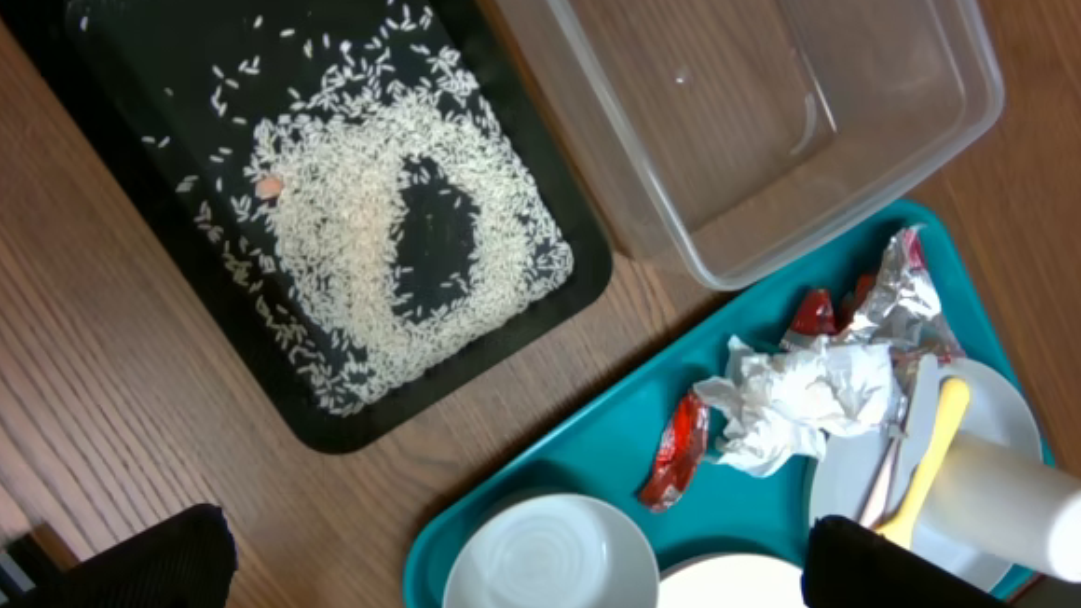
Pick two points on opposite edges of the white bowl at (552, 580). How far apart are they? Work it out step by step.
Real span ≈ 11.8 cm
Opposite edges: (450, 576), (658, 576)
Span in the image = 658 − 450 = 208 px
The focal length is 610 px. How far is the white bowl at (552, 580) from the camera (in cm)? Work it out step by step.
Depth = focal length × real span / span in the image = 610 × 11.8 / 208 = 34.6 cm
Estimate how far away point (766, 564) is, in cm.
38.3
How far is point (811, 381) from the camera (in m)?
0.347
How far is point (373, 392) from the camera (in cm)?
34.0
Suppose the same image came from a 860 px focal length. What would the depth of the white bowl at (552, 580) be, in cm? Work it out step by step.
Depth = focal length × real span / span in the image = 860 × 11.8 / 208 = 48.8 cm
